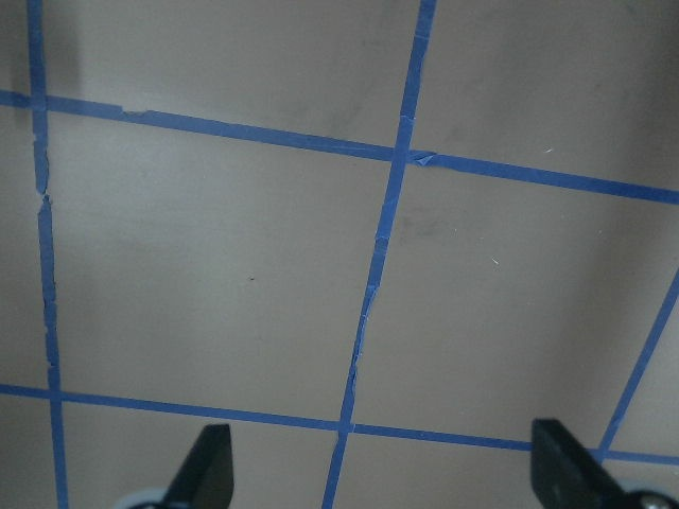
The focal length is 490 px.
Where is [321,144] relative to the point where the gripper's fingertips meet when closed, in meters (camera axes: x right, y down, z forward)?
(-0.025, -0.134, 0.176)

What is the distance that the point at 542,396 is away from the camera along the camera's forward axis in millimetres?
418

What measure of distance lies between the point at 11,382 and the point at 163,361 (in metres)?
0.128

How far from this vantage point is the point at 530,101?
1.081ft

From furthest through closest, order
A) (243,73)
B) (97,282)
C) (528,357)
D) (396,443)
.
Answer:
(396,443), (528,357), (97,282), (243,73)

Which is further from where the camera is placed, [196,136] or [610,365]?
[610,365]

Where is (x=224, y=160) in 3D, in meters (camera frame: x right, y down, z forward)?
(-0.080, -0.066, 0.339)

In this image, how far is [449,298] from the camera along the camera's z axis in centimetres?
38.2

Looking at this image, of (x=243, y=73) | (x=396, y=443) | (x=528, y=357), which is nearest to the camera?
(x=243, y=73)

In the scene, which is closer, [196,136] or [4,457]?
[196,136]

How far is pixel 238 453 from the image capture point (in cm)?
43.2

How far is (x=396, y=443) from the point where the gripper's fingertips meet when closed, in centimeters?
29.5

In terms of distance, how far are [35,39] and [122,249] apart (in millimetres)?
145

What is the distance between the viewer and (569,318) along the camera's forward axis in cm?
39.1

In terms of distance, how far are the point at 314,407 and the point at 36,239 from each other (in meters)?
0.250

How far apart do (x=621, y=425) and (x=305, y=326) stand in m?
0.294

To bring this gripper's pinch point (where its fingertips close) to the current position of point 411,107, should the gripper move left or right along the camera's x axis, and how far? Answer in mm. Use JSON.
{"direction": "right", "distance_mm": 34}

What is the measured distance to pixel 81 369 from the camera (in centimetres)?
39.7

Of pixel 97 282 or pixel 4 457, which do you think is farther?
pixel 4 457

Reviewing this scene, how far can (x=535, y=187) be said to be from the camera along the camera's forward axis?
1.153 ft

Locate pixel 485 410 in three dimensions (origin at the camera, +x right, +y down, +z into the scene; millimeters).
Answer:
(124, 133, 422)

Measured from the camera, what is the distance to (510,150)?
0.341 meters

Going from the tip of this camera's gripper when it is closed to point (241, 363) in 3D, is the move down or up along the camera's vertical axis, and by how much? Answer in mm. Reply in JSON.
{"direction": "down", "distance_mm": 29}

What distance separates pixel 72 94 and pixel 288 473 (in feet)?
1.143

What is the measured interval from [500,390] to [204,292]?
257 mm

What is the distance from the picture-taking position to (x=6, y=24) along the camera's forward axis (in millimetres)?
304

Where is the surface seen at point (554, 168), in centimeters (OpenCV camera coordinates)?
(15.0, -6.2, 34.6)
